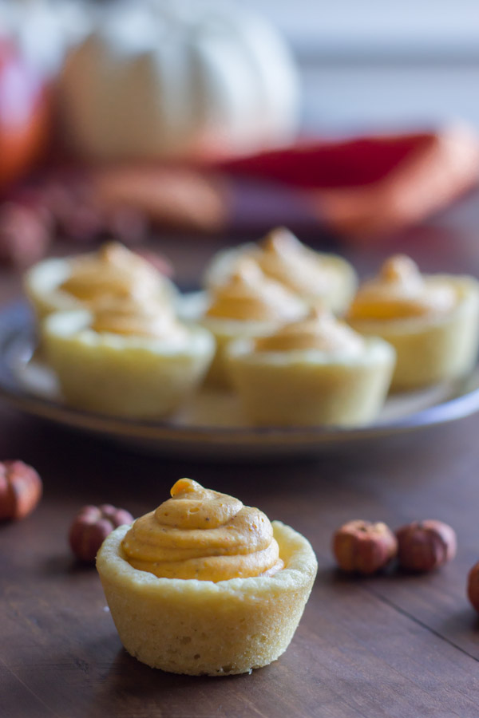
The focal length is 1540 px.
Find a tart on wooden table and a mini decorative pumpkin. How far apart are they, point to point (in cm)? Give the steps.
Tart on wooden table: at (205, 584), depth ≈ 32.1 cm
Mini decorative pumpkin: at (94, 529), depth ≈ 37.4 cm
Offset across the image ≈ 2.9 cm
Depth offset = 37.4 - 32.1 = 5.3 cm
Distance = sqrt(offset across the image^2 + depth offset^2) = sqrt(2.9^2 + 5.3^2) = 6.0 cm
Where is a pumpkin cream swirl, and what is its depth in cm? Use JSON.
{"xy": [203, 538], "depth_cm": 32.5}
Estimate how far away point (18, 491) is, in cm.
39.3
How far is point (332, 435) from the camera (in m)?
0.407
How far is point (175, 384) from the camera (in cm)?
45.5
